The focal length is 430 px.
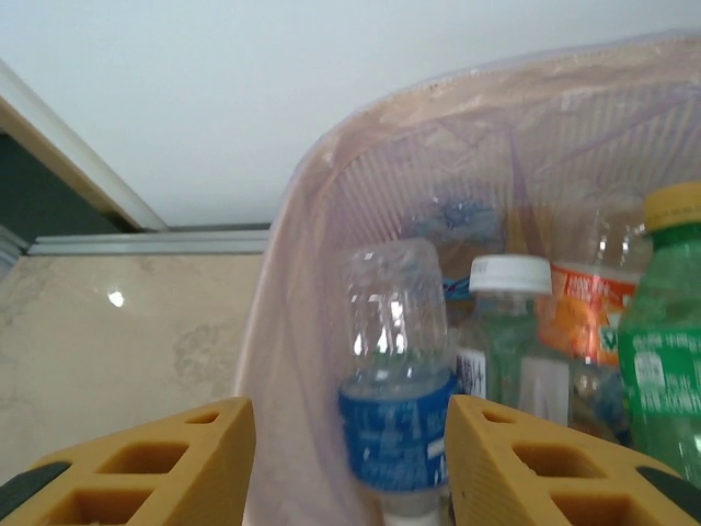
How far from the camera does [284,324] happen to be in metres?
0.19

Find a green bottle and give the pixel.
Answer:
(663,363)

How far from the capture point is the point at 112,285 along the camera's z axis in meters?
0.69

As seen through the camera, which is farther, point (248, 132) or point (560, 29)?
point (248, 132)

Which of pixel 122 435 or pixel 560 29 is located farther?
pixel 560 29

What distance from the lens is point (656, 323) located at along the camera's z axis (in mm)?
164

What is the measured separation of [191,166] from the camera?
0.66 meters

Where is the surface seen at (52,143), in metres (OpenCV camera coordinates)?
(-0.466, -0.185, 0.673)

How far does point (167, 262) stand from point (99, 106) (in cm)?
24.0

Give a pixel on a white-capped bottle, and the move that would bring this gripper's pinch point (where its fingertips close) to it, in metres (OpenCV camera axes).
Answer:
(509, 330), offset (0.080, 0.001, 0.120)

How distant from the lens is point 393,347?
0.704 feet

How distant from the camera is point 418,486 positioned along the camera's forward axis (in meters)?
0.21

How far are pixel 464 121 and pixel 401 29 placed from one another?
21.9cm

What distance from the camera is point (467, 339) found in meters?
0.22

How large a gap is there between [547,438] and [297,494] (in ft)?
0.40

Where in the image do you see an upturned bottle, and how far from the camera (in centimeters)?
(397, 429), 20.6 centimeters

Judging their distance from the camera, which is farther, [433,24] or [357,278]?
[433,24]

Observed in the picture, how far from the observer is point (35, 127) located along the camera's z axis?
0.65 m

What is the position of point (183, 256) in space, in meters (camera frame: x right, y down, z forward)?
(-0.258, -0.005, 0.674)

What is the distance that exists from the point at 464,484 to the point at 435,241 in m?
0.20
